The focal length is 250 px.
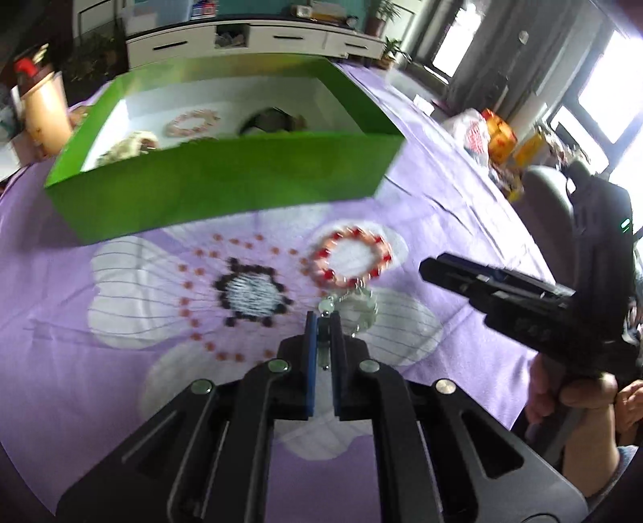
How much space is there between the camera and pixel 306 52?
4.630 ft

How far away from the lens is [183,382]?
0.392 feet

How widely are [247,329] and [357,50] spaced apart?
2.258 m

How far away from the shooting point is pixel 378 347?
16.2 cm

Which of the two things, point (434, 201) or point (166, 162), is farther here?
point (434, 201)

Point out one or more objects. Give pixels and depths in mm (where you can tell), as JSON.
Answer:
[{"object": "pink bead bracelet", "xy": [193, 121]}, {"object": "green box", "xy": [225, 185], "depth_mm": 156}, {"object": "pale green bead bracelet", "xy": [364, 312]}]

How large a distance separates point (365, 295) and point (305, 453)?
0.112 m

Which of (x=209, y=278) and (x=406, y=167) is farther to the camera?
(x=406, y=167)

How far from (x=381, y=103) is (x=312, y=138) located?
314 mm

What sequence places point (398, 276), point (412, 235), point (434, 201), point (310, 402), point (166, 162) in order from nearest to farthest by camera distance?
point (310, 402), point (166, 162), point (398, 276), point (412, 235), point (434, 201)

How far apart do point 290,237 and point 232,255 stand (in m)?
0.047

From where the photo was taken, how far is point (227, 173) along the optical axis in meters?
0.146

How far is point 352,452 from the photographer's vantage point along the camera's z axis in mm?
120

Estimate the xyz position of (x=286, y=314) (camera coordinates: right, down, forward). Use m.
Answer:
(-0.023, 0.039, 0.159)

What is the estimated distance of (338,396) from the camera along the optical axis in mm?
70

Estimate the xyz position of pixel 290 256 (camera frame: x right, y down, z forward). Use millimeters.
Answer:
(-23, 1, 181)

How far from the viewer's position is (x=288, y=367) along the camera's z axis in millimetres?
78

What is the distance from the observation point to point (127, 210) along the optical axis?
0.438 feet
